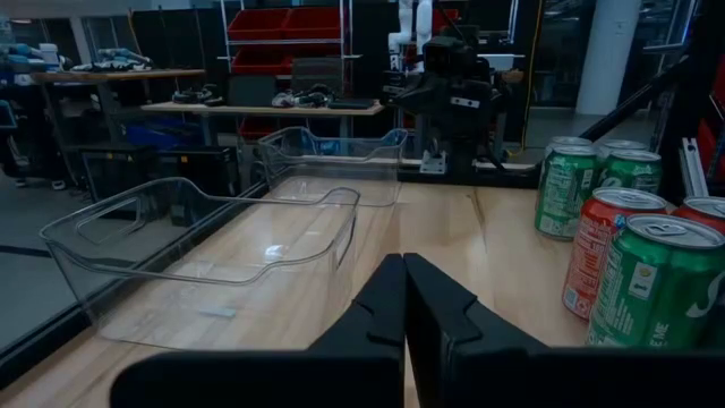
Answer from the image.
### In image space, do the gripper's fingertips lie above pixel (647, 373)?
yes

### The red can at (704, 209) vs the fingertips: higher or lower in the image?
higher

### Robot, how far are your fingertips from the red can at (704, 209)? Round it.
33 centimetres

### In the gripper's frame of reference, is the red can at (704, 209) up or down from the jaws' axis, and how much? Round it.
down by 5 centimetres

